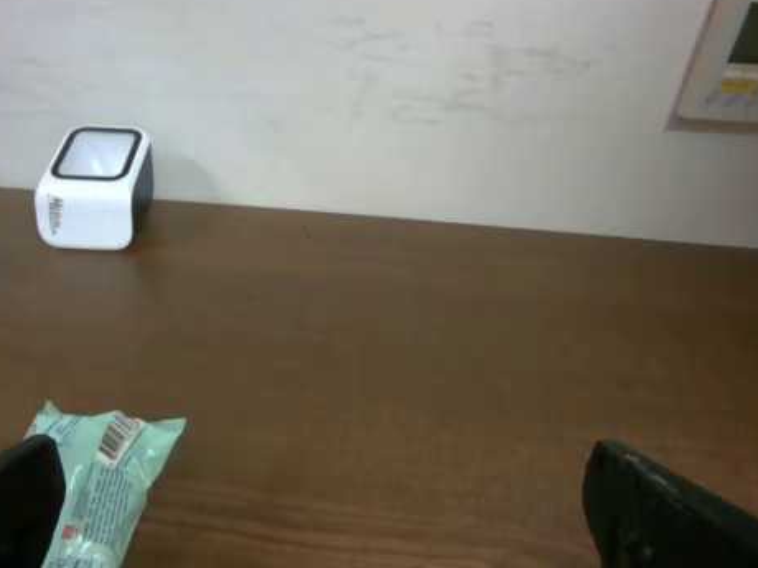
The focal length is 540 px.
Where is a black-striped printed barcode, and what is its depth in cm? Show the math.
Pixel: (122, 427)
Endpoints: (105, 456), (128, 418)
Size in the image = sqrt((128 - 105)**2 + (456 - 418)**2) = 44 px
True size ~ 2.1 cm
Depth = focal length * true size / size in the image = 540 * 2.1 / 44 = 25.8 cm
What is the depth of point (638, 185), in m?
0.599
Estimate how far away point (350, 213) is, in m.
0.642
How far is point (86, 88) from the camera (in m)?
0.587
